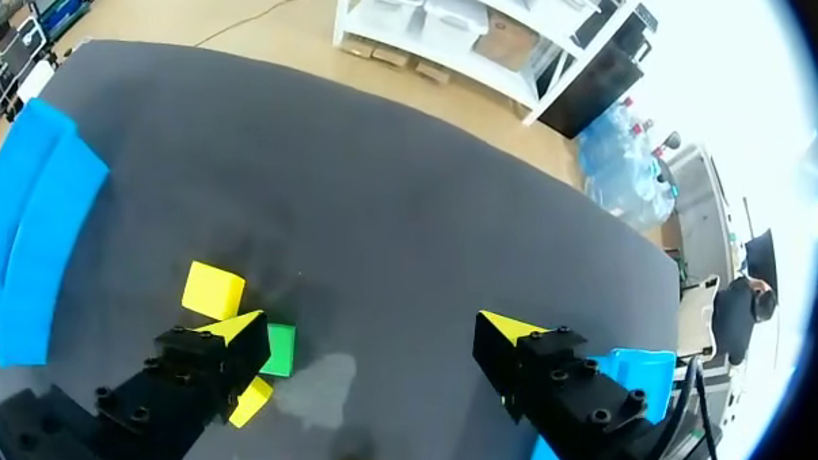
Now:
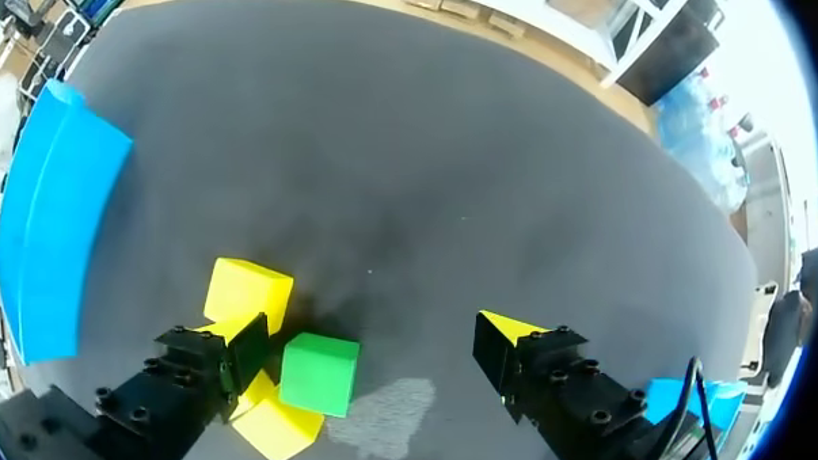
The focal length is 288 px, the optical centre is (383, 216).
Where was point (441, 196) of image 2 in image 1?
[351, 218]
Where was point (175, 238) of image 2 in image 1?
[149, 249]
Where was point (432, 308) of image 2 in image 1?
[347, 298]
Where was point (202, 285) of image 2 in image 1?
[176, 286]
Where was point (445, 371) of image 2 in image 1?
[363, 346]
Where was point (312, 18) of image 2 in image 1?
[261, 77]
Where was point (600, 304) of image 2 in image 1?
[488, 295]
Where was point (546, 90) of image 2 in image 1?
[438, 137]
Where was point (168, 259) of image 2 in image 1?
[142, 267]
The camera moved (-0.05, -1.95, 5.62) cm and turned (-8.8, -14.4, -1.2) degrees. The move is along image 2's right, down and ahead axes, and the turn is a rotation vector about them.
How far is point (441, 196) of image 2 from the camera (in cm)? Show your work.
In image 1: (351, 218)
Lens distortion: small
Corrected for the turn = (351, 218) rotated by (8.8, 14.4, 1.2) degrees = (424, 173)
Shift in y = 173 − 196 = -23 px
Pixels from centre = 173 − 216 = -43 px
Depth = (focal length × move down − pixels from centre × move ahead) / shift = (288 × (-1.95) − (-43) × 5.62) / (-23) = (-561.6 − (-241.66)) / (-23) = -319.94 / (-23) = 13.9 cm
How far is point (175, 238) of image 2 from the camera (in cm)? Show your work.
In image 1: (149, 249)
Lens distortion: too large to triangulate
Estimated depth ≈ 14.3 cm
